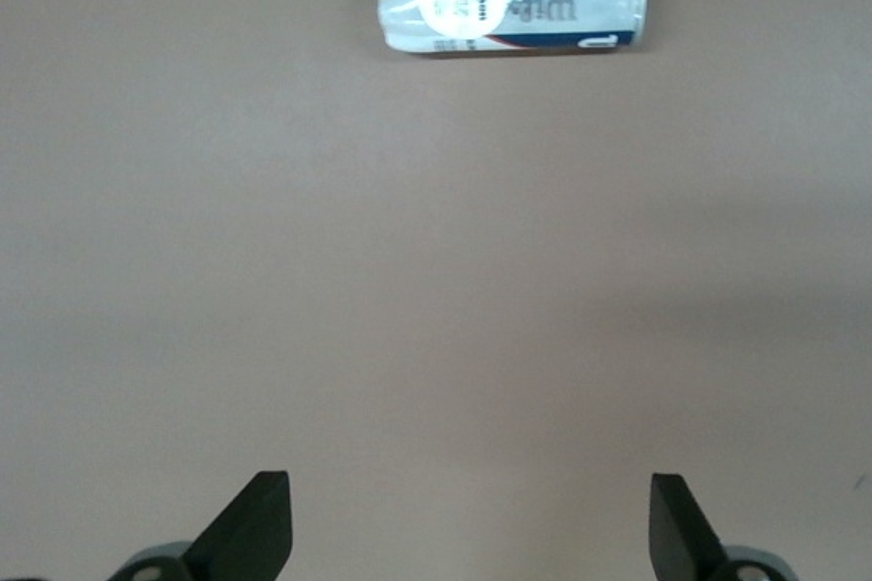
Operator: Give the two-axis move, ignoring depth, that centers the gripper on the can.
Robot: 1.9 cm to the right and 24.9 cm up.
Operator: Along the line the hand is pointing, how far ahead of the fingertips does the can lie?
Robot: The can is 33.3 cm ahead.
